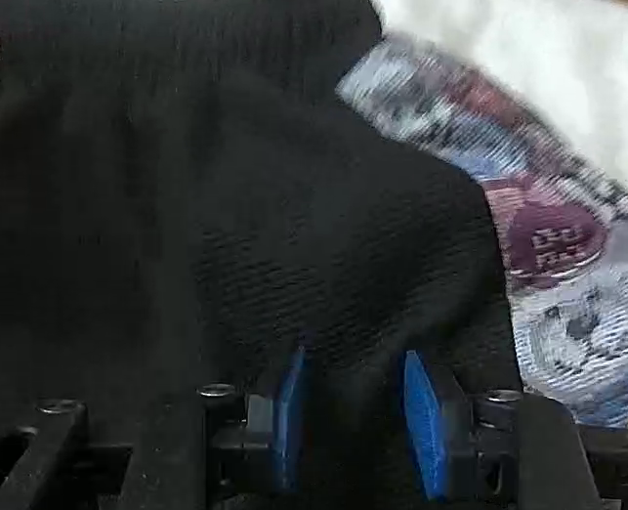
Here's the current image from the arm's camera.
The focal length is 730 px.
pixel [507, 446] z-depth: 9 centimetres.
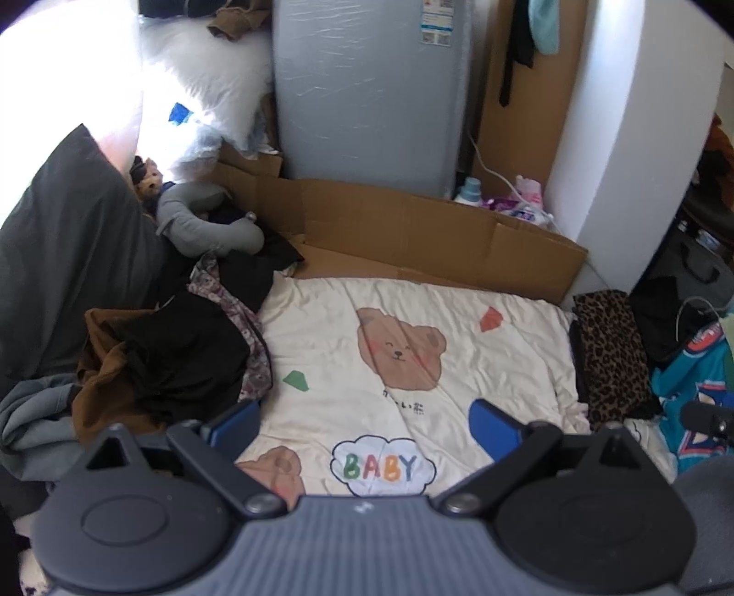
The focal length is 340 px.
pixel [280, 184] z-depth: 81 centimetres.
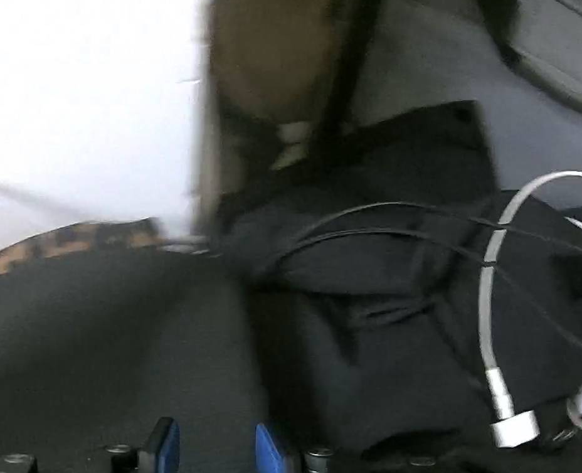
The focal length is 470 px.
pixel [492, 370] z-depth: 25 centimetres.
